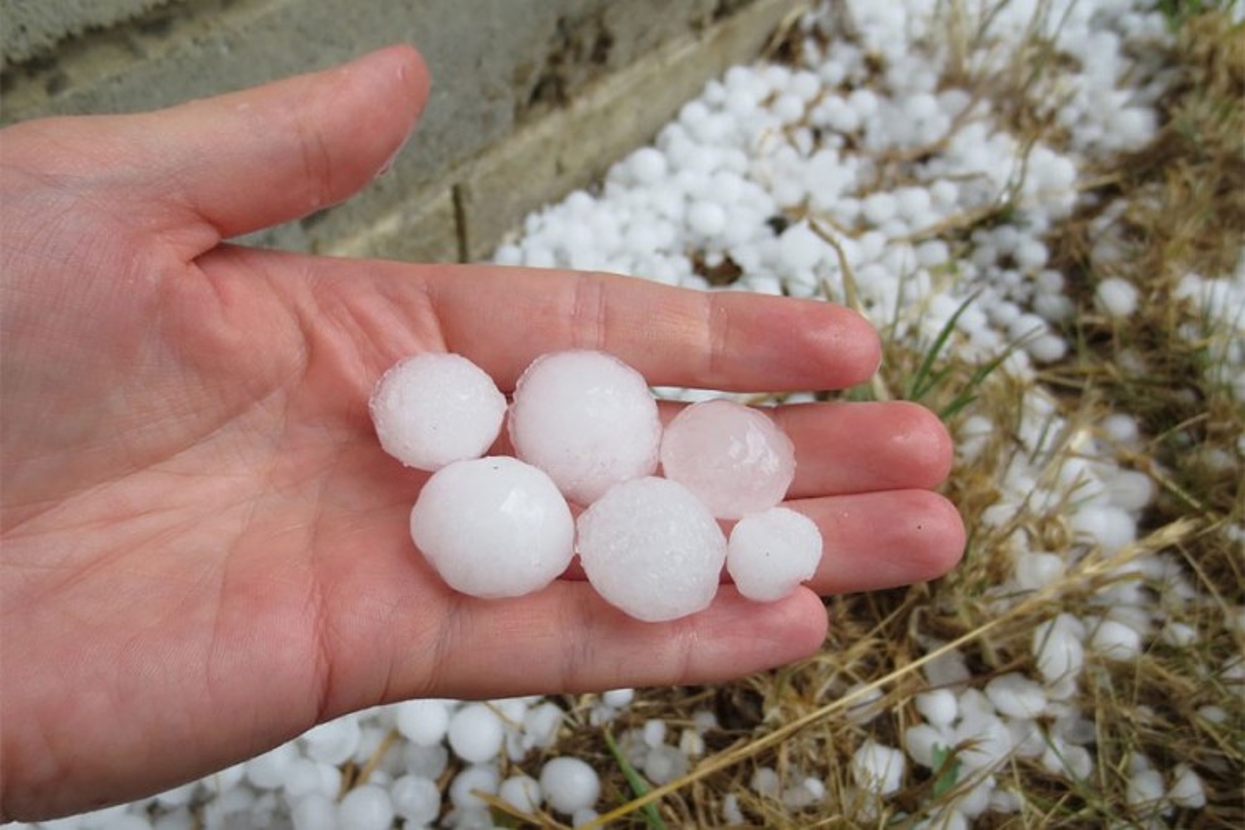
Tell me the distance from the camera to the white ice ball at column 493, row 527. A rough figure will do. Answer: About 27cm
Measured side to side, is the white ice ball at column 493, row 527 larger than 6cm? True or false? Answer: False
